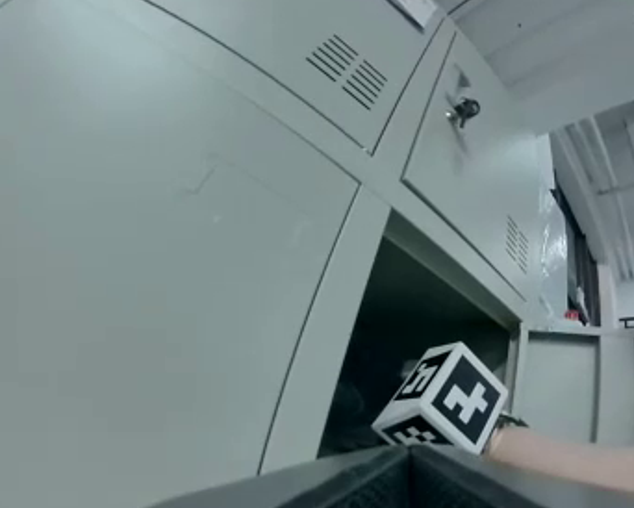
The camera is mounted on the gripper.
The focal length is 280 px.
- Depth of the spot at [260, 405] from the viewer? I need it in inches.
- ~5.2 in.
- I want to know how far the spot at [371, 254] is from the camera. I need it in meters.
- ~0.189 m.
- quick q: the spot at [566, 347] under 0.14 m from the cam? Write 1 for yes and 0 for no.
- 0
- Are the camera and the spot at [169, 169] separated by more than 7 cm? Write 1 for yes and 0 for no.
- 1
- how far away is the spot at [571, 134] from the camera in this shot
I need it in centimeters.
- ~289.6 cm.
